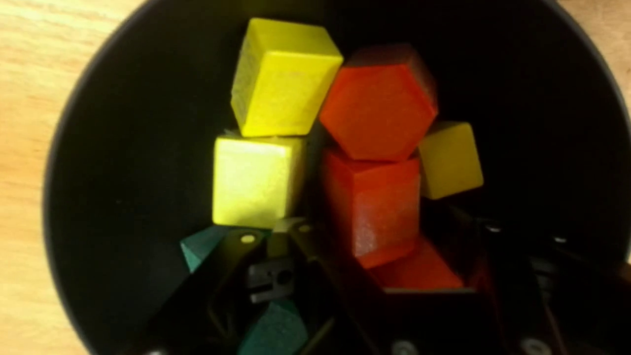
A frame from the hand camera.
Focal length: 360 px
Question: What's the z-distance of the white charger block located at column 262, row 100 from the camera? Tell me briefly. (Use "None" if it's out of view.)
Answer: None

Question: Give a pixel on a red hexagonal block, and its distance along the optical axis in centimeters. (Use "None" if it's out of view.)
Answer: column 377, row 113, 12.2cm

